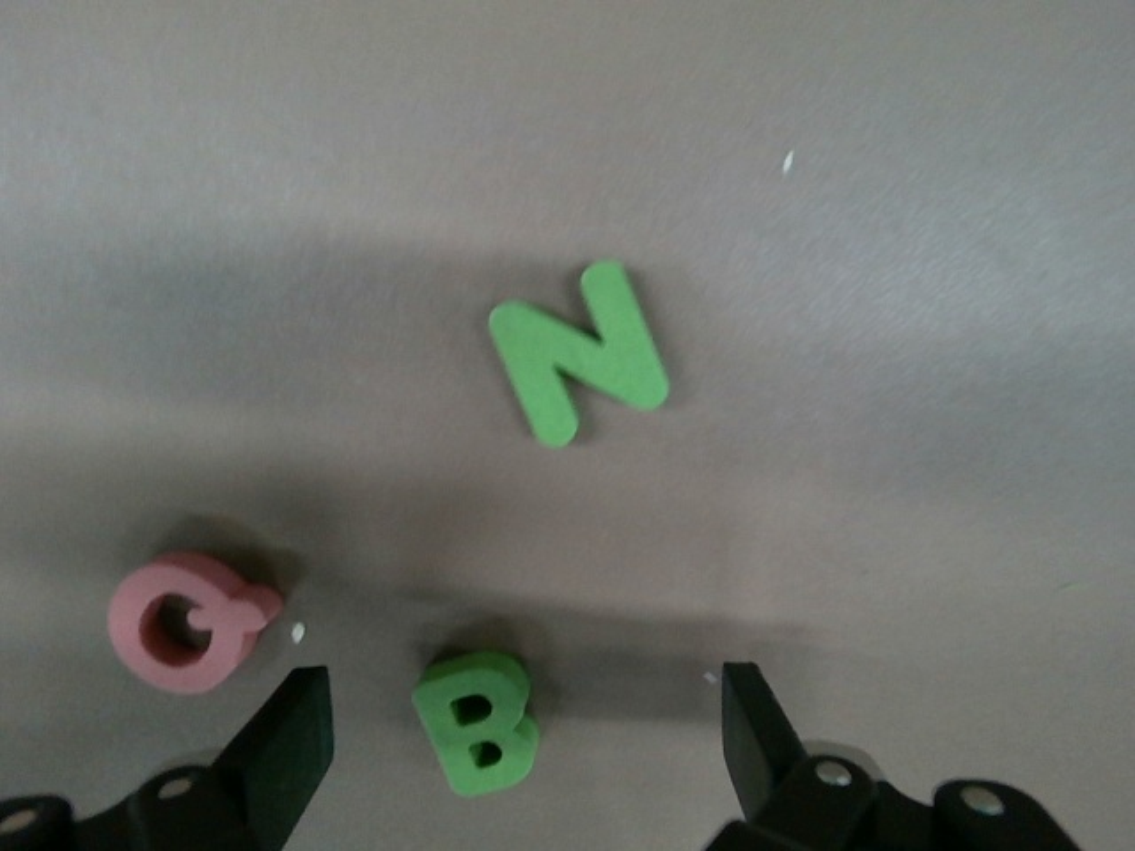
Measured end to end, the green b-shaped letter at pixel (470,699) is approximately 3.2cm.
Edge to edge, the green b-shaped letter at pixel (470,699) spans 2.3cm.
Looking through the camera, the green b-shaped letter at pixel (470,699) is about 15.9cm away.
